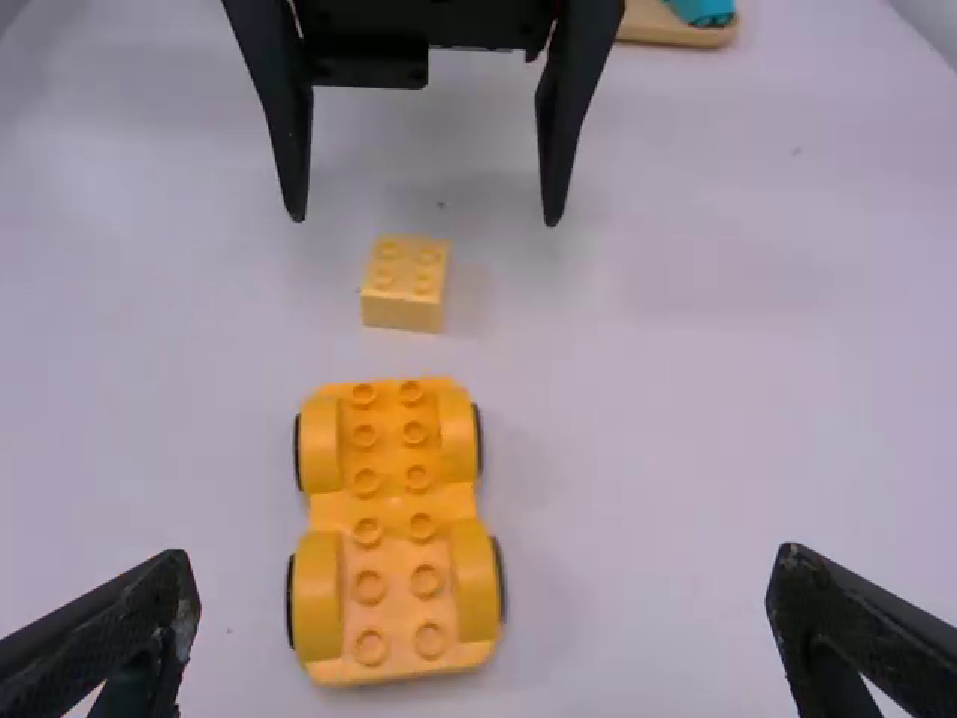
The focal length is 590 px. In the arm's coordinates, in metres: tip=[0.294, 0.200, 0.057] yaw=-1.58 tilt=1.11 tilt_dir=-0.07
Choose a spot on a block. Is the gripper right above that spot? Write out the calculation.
Block: at (404, 287)
Spot straight below the gripper: (453, 671)
Error right in the image ≈ -0.023 m
Error up in the image ≈ 0.137 m
Image right, in the arm's axes = (cos(yaw), sin(yaw)) = (cos(-1.58), sin(-1.58)) = (-0.009, -1.000)
Image up, in the arm's axes = (-sin(yaw), cos(yaw)) = (1.000, -0.009)
Move = error right * image right + error up * image up = -0.023 * (-0.009, -1.000) + 0.137 * (1.000, -0.009) = (0.137, 0.022) m
Goal = tip + move = (0.294, 0.200) + (0.137, 0.022) = (0.431, 0.222) m
Distance to move = sqrt(0.137^2 + 0.022^2) = 0.139 m
Lined up (within 0.02 m)? 0.139 >= 0.02, so no
